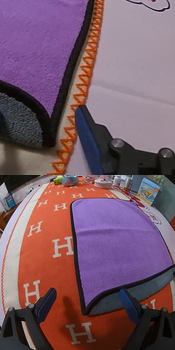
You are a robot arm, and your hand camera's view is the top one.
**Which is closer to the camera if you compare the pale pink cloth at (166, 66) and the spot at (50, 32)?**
the spot at (50, 32)

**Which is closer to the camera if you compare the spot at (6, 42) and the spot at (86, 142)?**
the spot at (86, 142)

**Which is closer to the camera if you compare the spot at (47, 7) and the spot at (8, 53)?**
the spot at (8, 53)

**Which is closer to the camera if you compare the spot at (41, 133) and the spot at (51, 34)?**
the spot at (41, 133)

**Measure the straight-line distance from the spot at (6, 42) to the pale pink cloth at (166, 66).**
around 18.3cm

